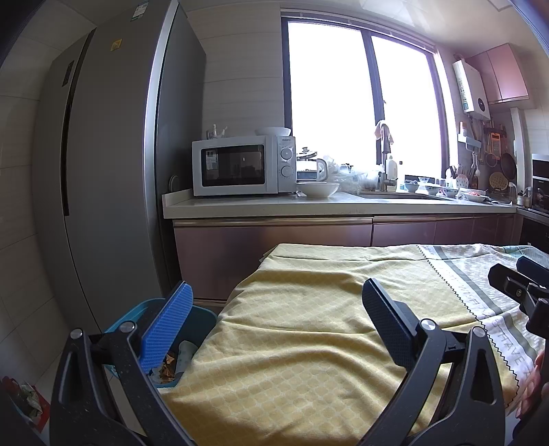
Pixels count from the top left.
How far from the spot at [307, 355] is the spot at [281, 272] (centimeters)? 18.3 centimetres
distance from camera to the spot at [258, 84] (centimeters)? 109.2 centimetres
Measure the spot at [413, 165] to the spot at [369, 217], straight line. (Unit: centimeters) 109.1 centimetres
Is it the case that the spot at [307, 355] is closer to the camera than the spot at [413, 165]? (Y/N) Y
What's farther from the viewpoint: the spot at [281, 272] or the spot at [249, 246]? the spot at [249, 246]
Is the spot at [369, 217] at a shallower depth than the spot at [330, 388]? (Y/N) N
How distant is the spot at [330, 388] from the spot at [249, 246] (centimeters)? 58.8 centimetres
